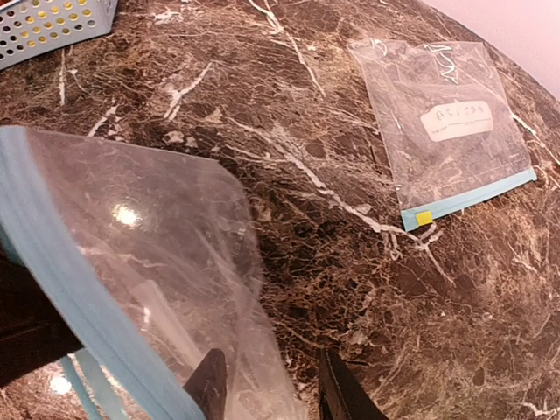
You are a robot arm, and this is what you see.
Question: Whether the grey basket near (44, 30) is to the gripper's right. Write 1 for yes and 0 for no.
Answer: 0

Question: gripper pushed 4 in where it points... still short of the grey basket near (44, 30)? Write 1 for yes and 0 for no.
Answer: 1

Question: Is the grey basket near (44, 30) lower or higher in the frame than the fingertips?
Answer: higher

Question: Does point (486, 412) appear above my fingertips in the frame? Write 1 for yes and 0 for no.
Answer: 0

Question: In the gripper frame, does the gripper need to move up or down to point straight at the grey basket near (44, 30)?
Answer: up

